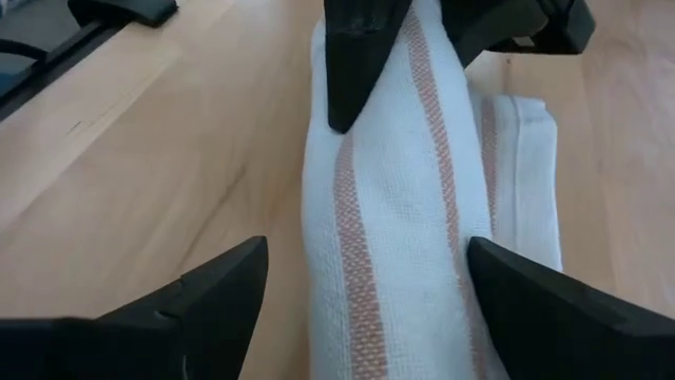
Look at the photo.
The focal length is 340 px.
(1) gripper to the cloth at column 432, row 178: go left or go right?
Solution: From what I can see, right.
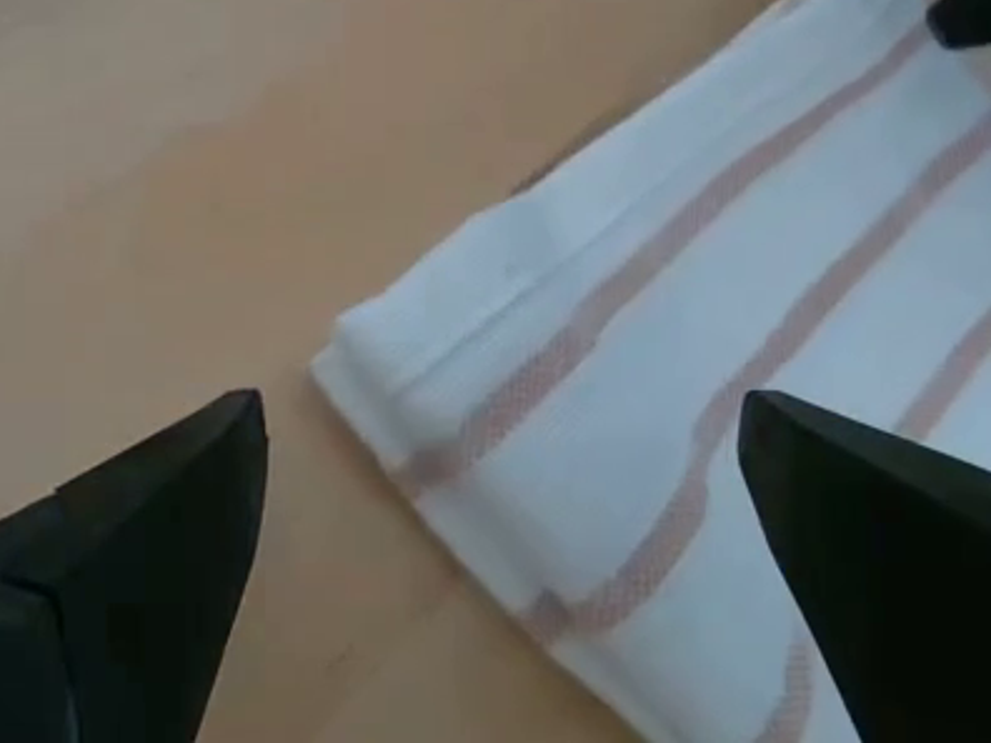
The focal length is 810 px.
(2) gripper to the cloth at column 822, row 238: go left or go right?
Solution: From what I can see, right.
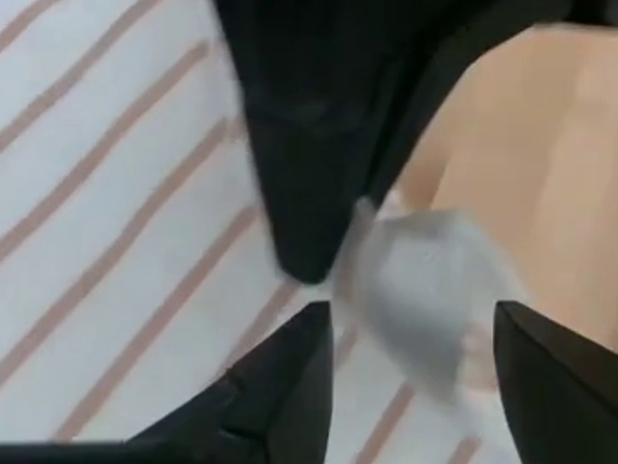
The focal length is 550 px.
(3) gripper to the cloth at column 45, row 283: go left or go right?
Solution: From what I can see, left.
